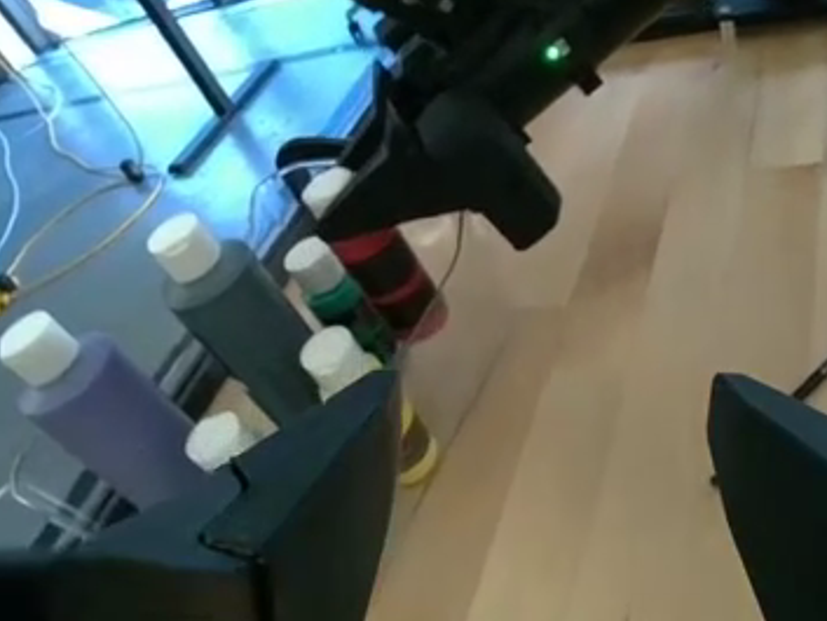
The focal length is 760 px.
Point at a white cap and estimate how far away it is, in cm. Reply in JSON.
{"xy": [36, 347], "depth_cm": 33.7}
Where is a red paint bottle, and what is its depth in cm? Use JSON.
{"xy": [378, 261], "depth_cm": 41.8}
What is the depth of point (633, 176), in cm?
54.0
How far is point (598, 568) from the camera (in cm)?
34.4
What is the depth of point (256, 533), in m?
0.061
